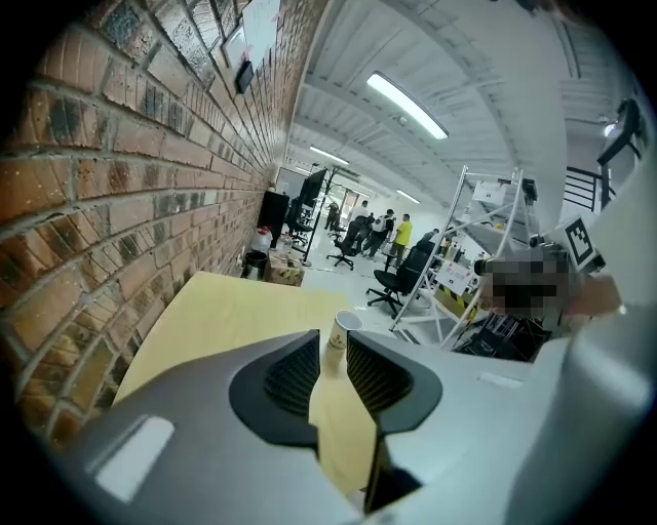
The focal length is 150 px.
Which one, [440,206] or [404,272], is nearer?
[404,272]

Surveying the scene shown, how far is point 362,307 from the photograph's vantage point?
201.9 centimetres

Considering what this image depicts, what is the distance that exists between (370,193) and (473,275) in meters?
4.07

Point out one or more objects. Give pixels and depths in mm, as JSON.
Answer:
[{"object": "cup", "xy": [338, 337], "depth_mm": 374}]

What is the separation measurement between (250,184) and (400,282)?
6.976ft

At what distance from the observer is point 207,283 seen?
432mm

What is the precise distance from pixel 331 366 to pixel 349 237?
2.75 meters

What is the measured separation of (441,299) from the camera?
1.34 metres

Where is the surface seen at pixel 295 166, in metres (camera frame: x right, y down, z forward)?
(-1.079, -2.771, 4.251)

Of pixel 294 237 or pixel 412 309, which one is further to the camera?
pixel 294 237

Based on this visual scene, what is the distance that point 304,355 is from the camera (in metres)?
0.09

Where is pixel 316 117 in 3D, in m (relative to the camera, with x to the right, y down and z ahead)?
(-0.301, -3.028, 2.650)

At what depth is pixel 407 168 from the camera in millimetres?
3632

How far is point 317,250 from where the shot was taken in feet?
12.01

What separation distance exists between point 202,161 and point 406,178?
4.89 meters

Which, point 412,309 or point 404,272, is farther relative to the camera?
point 412,309

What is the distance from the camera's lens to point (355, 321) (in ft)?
1.28

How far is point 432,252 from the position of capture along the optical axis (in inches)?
55.20
